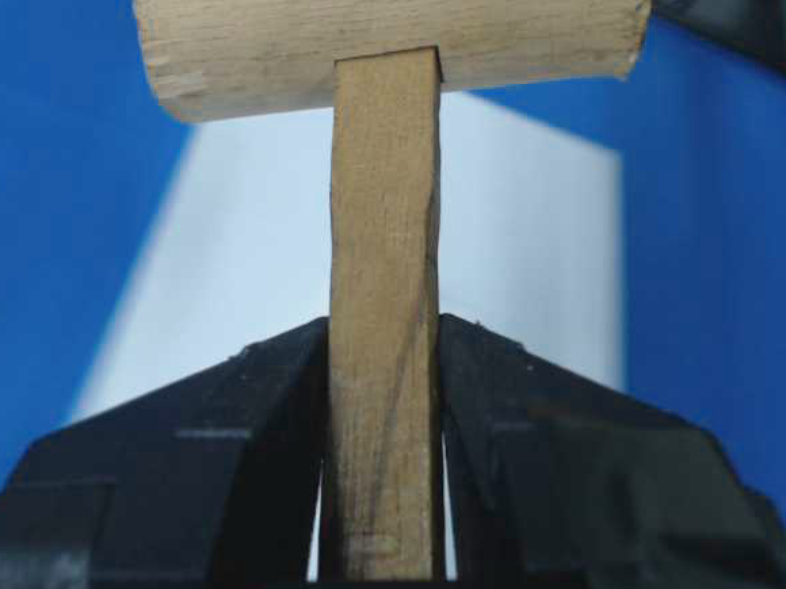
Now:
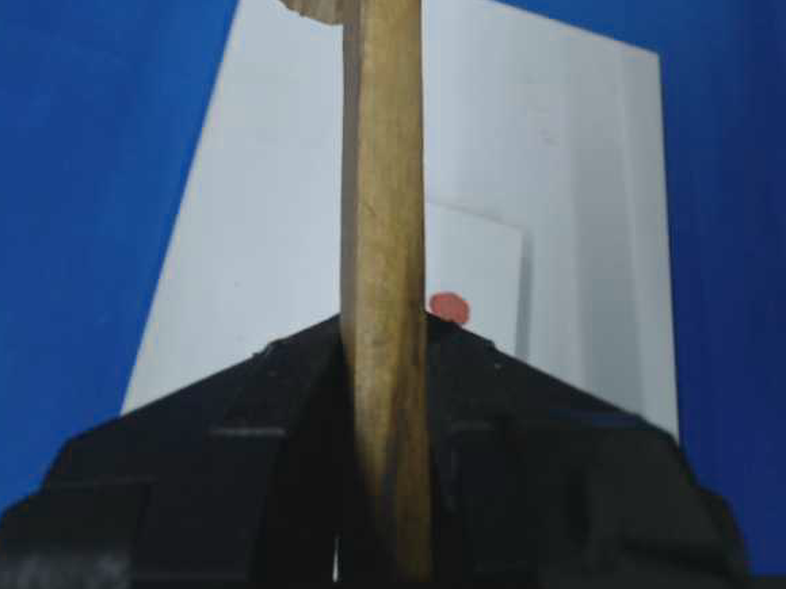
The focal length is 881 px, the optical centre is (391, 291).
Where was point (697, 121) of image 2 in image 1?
[653, 222]
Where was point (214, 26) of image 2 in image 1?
hidden
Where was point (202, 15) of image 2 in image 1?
hidden
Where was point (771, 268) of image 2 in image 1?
[720, 368]
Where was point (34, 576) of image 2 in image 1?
on the gripper
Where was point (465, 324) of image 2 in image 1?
hidden
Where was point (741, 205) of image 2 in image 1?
[693, 305]
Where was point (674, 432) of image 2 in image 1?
hidden
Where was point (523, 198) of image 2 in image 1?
[488, 282]
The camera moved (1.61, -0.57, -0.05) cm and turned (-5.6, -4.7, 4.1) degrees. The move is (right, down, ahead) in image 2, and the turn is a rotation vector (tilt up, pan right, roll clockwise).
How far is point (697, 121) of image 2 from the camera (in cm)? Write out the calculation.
In image 1: (653, 222)
Lens distortion: small
Corrected for the turn = (653, 222) rotated by (5.6, 4.7, -4.1) degrees = (729, 109)
Shift in x = 729 - 697 = 32 px
Pixels from centre = 729 - 391 = 338 px
Depth = (focal length * move right - pixels from centre * move ahead) / shift = (881 * 1.61 - 338 * (-0.05)) / 32 = (1418.41 - (-16.9)) / 32 = 1435.31 / 32 = 44.9 cm
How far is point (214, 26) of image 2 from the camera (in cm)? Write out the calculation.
In image 1: hidden, so can't triangulate
Depth: about 39.8 cm
